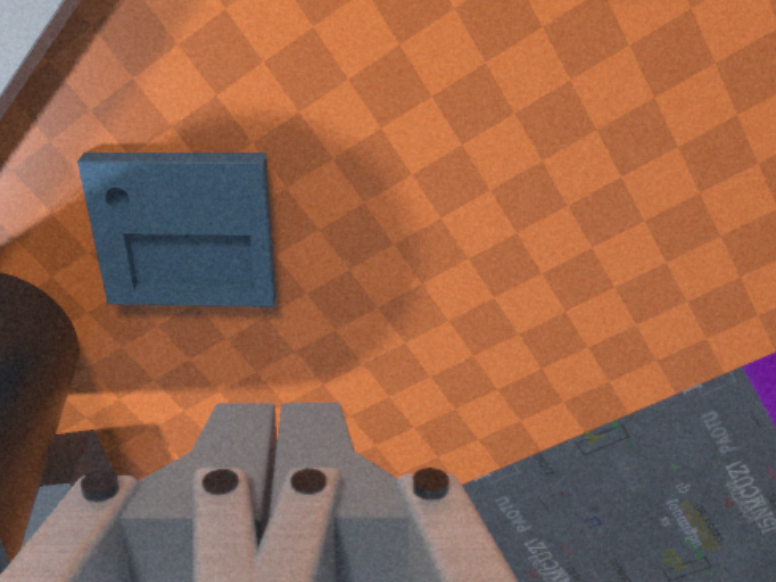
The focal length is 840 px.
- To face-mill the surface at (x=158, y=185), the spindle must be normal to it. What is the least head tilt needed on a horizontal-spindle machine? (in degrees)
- 90 deg
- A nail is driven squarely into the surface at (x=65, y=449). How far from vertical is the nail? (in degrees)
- 90 deg
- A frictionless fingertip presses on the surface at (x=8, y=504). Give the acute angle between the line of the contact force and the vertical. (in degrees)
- 83 deg
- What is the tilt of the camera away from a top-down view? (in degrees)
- 31 deg
